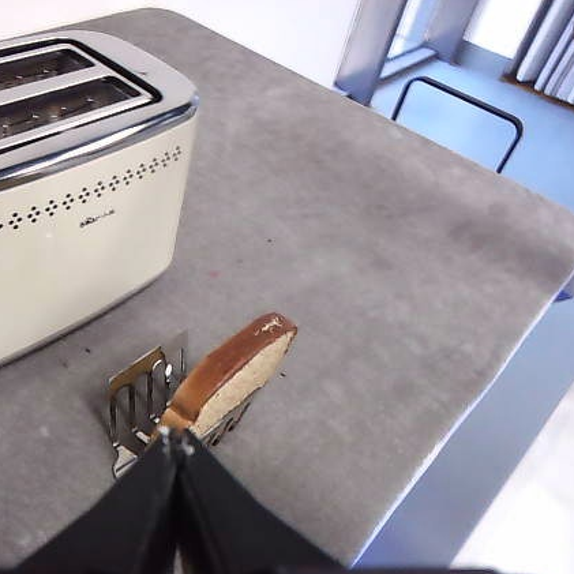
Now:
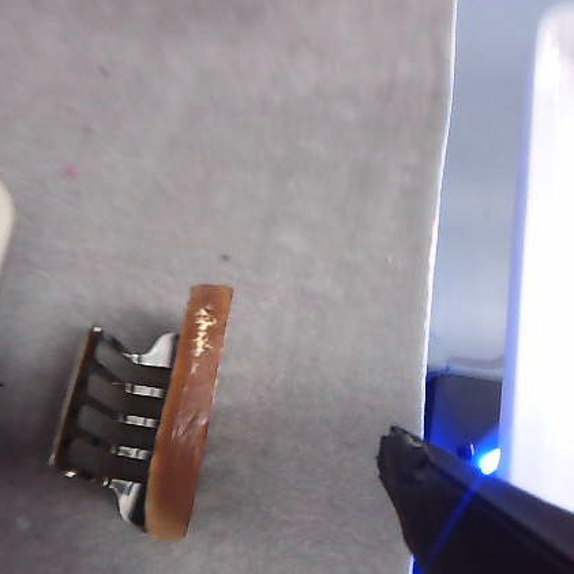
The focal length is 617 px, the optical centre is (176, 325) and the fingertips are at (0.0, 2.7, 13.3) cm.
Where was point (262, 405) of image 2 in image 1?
[251, 469]
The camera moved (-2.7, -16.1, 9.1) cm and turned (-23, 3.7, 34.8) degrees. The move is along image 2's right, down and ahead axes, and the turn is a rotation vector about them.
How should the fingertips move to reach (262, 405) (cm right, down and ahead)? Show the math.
Match in image 1: (251, 469)
Lens distortion: small
Without the rotation = (251, 469) rotated by (23, -3.7, -34.8) degrees = (207, 176)
Shift in y = 176 - 405 = -229 px
Pixels from centre = 176 - 325 = -149 px
Depth = (focal length * move down - pixels from centre * move ahead) / shift = (617 * (-16.1) - (-149) * 9.1) / (-229) = (-9933.7 - (-1355.9)) / (-229) = -8577.8 / (-229) = 37.5 cm
Right of the camera = (x - centre x) * depth / focal length = (262 - 176) * 37.5 / 617 = 5.2 cm
Down from the camera = (y - centre y) * depth / focal length = (405 - 325) * 37.5 / 617 = 4.9 cm
From the fingertips = (right, down, depth) - fingertips = (5.2, 4.9, 37.5) - (0.0, 2.7, 13.3) = (5.2, 2.2, 24.2) cm
Would the fingertips close on that exact spot? no
